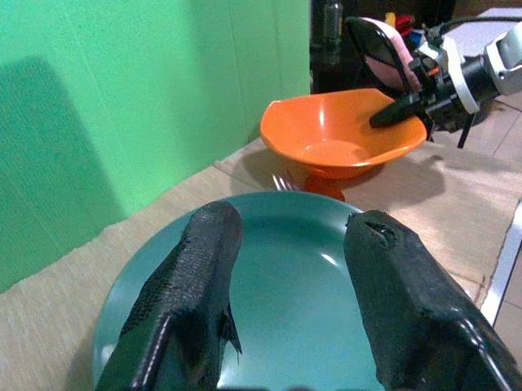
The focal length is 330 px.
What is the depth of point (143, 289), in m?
0.066
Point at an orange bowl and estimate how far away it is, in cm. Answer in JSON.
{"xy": [321, 130], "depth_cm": 47.2}
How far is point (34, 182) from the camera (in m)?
0.290
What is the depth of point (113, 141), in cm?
33.4
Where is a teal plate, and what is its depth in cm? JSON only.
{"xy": [294, 305], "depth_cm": 25.8}
